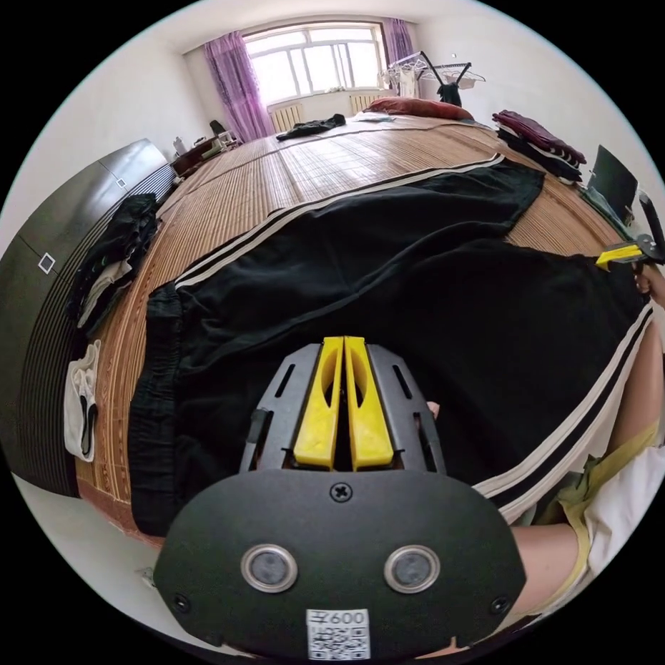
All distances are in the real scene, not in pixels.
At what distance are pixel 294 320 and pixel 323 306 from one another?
0.041 m

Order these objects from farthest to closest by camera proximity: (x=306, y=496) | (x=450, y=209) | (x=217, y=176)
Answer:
(x=217, y=176), (x=450, y=209), (x=306, y=496)

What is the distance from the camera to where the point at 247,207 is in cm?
47.3

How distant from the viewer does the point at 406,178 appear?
41.1 cm

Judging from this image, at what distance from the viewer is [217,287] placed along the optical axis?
1.028 feet

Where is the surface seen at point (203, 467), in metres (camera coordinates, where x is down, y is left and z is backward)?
(0.153, 0.150, -0.172)

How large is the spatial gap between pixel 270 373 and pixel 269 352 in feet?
0.085

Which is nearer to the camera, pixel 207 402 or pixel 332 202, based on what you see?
pixel 207 402

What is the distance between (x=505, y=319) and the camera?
0.197m

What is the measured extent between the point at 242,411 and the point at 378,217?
1.238ft

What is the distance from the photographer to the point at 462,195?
1.077ft

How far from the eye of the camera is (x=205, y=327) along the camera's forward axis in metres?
0.272

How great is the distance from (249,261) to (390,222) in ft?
0.867

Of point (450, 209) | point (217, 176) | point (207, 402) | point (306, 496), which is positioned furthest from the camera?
point (217, 176)

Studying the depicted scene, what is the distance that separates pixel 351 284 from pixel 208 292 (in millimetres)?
247

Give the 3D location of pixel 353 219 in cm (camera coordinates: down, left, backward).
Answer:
(-20.8, -3.7, -33.7)

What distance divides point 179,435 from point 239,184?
821mm

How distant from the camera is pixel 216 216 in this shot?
50.2 centimetres

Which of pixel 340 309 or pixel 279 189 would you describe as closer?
pixel 340 309

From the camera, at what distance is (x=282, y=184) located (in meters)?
0.516

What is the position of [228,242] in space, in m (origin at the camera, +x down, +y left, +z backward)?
(-0.197, 0.228, -0.383)

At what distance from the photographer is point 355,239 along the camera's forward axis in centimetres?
31.8
